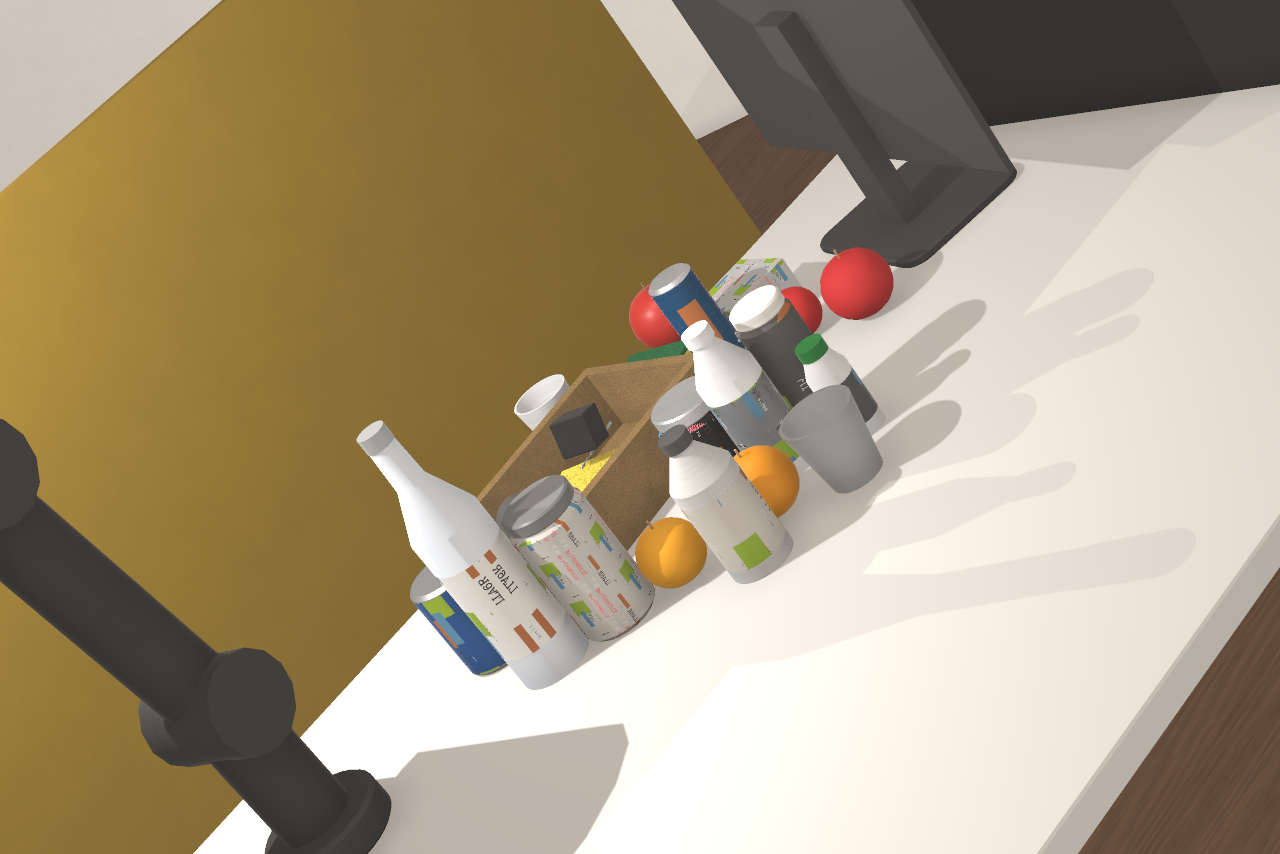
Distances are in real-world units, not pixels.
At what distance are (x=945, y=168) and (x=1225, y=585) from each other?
96.5 cm

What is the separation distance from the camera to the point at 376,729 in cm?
228.3

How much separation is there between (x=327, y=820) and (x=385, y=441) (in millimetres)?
361

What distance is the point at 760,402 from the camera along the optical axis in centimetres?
214.8

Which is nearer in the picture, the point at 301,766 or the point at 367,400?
the point at 301,766

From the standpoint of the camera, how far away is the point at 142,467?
101.82 inches

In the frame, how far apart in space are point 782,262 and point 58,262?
812 mm

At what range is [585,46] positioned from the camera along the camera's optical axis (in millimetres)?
2926

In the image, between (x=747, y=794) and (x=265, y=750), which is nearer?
(x=747, y=794)

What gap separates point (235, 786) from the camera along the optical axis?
2.077 meters

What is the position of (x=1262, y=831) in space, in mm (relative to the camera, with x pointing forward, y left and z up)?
(2427, -672, -436)

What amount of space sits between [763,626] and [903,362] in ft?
1.225

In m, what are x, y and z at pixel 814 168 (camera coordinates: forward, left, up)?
(4.718, -0.366, 0.542)

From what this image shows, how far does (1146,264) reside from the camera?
2.103 meters

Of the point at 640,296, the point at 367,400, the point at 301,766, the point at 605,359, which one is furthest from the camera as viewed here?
the point at 605,359

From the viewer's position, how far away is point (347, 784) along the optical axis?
2145 mm

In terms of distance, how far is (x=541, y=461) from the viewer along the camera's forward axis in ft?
8.001
